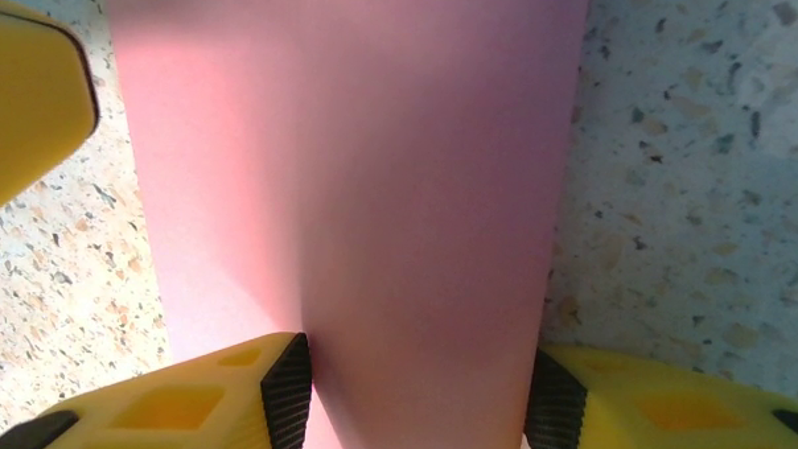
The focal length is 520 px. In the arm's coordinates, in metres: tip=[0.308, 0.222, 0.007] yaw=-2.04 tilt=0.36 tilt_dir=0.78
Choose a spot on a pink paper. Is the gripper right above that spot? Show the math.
Pink paper: at (346, 21)
Where the gripper would land: (421, 357)
Offset right in the picture ~ -0.012 m
Offset up in the picture ~ 0.058 m
Picture right, in the arm's axes = (cos(yaw), sin(yaw)) = (cos(-2.04), sin(-2.04)) = (-0.452, -0.892)
Picture up, in the arm's axes = (-sin(yaw), cos(yaw)) = (0.892, -0.452)
Move = offset right * picture right + offset up * picture up = -0.012 * (-0.452, -0.892) + 0.058 * (0.892, -0.452) = (0.057, -0.016) m
Goal = tip + move = (0.308, 0.222) + (0.057, -0.016) = (0.365, 0.206) m
Length of the move = sqrt(0.057**2 + (-0.016)**2) = 0.059 m
Lined up (within 0.02 m)? 0.059 >= 0.02, so no
